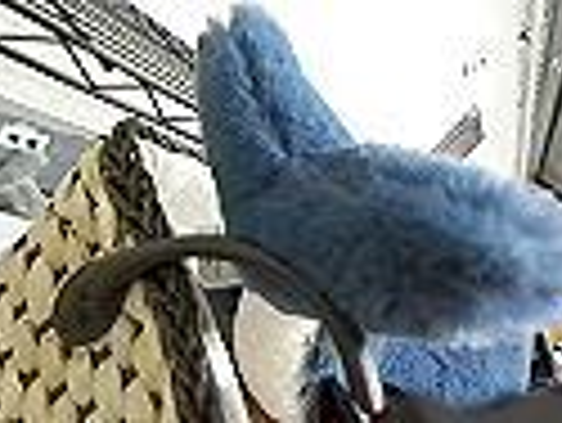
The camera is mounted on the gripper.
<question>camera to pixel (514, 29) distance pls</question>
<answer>Its depth is about 1.45 m.</answer>
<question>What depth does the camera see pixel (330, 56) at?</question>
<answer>It's 0.98 m away.</answer>
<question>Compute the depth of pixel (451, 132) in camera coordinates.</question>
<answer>Pixel (451, 132) sits about 1.76 m away.</answer>
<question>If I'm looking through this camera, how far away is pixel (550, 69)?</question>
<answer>Pixel (550, 69) sits about 1.85 m away.</answer>
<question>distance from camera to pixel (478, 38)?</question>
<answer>Close to 1.34 m.</answer>
